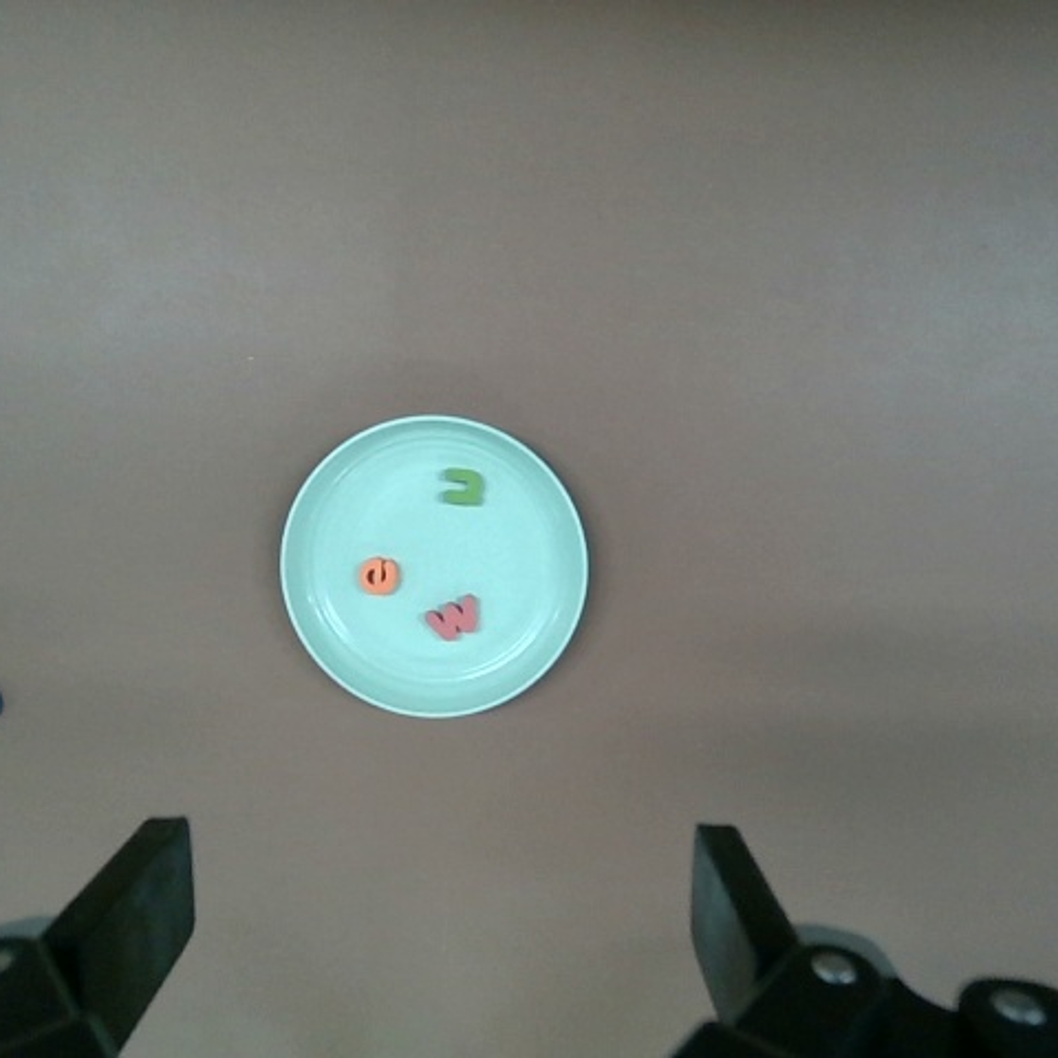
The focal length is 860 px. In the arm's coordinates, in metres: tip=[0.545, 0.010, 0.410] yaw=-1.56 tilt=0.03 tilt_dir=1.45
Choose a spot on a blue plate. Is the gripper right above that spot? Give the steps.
Blue plate: pixel (497, 538)
Going straight down, the gripper lands at: (502, 553)
Gap right in the picture ≈ -0.004 m
Gap up in the picture ≈ 0.010 m
Picture right, in the arm's axes = (cos(yaw), sin(yaw)) = (cos(-1.56), sin(-1.56)) = (0.011, -1.000)
Picture up, in the arm's axes = (-sin(yaw), cos(yaw)) = (1.000, 0.011)
Move = gap right * picture right + gap up * picture up = -0.004 * (0.011, -1.000) + 0.010 * (1.000, 0.011) = (0.010, 0.004) m
Goal = tip + move = (0.545, 0.010) + (0.010, 0.004) = (0.555, 0.014) m
Length of the move = sqrt(0.010^2 + 0.004^2) = 0.011 m
Lined up (within 0.02 m)? 0.011 < 0.02, so yes
